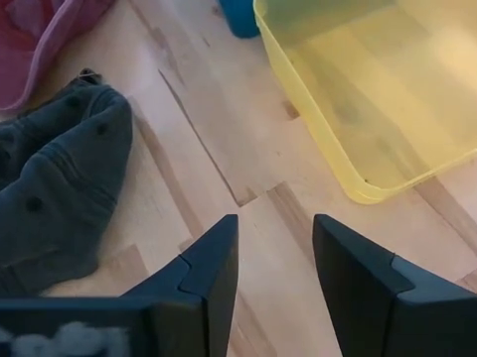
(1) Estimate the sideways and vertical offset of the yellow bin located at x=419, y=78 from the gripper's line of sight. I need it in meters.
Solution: Shift 0.136 metres right and 0.039 metres up.
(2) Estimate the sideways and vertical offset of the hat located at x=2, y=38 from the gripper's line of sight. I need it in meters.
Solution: Shift 0.278 metres left and 0.077 metres up.
